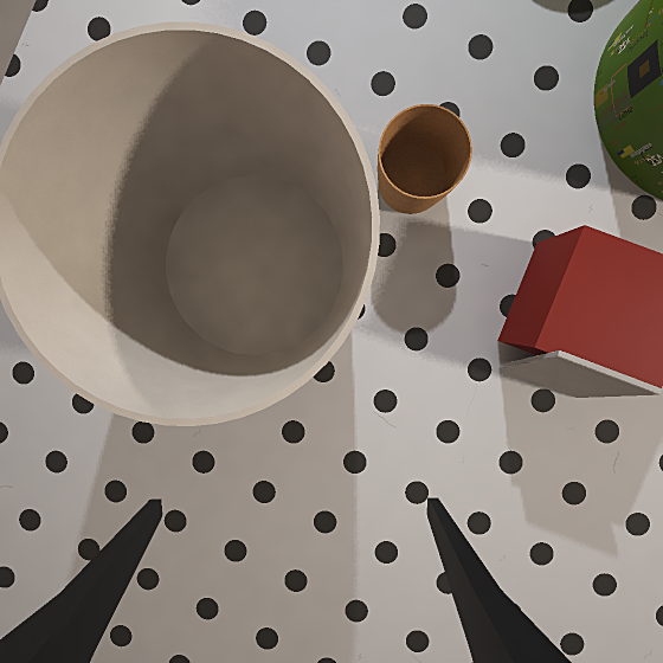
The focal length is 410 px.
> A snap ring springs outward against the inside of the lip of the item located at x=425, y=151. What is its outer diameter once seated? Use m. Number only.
0.054
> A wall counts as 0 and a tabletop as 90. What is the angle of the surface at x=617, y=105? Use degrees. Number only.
2
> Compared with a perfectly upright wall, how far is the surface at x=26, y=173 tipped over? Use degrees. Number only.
1
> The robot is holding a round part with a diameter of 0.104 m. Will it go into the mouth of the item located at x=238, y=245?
Yep.
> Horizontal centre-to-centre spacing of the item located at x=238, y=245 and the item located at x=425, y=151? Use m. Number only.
0.131
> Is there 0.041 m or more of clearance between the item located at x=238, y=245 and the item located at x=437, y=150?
Nope.
